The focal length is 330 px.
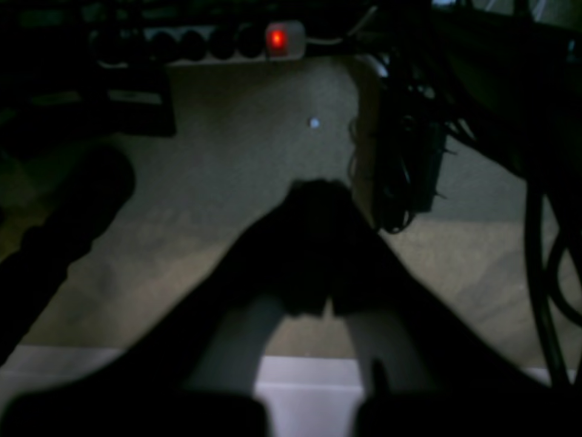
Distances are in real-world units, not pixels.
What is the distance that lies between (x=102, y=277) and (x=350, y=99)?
33.50 inches

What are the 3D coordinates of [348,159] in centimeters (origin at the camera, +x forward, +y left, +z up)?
(70.4, -12.6, 12.6)

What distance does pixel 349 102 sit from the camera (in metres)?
0.64

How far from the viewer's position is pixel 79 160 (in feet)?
2.55

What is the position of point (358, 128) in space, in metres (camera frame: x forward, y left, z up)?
(0.664, -0.138, 0.182)

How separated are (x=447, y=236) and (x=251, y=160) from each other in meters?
0.51

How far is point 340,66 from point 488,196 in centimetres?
44.9

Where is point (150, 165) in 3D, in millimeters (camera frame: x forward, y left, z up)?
(761, 315, 119)

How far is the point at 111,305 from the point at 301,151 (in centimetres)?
79.9

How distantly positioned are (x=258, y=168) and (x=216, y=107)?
0.494 ft

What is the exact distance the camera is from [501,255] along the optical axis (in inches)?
32.47

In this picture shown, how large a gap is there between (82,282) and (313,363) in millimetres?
782

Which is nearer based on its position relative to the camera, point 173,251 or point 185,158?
point 185,158

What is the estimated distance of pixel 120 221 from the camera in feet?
2.83

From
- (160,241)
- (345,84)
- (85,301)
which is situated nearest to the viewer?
(345,84)

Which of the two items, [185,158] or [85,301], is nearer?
[185,158]

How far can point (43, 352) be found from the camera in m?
1.24

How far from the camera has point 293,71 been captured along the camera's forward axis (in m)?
0.61

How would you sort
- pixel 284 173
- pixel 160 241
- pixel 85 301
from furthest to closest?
pixel 85 301
pixel 160 241
pixel 284 173

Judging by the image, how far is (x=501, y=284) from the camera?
88.2cm

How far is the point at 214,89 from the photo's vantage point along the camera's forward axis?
2.118ft

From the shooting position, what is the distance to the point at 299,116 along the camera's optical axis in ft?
2.17

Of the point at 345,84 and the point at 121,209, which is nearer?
the point at 345,84
